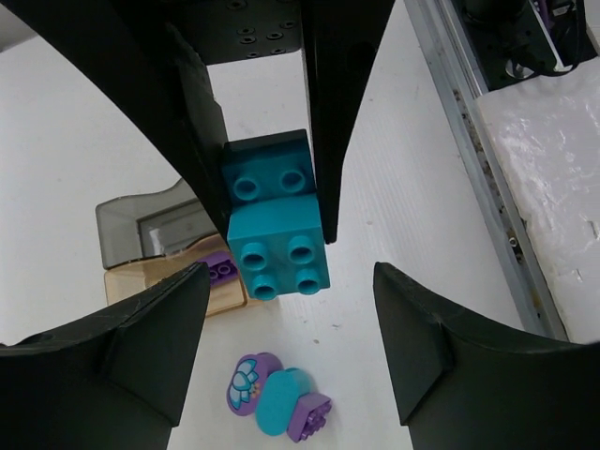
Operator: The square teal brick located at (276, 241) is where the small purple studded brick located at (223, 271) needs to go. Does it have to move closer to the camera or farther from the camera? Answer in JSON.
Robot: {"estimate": "closer"}
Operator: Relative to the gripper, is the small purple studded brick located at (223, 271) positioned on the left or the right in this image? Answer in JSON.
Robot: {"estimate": "left"}
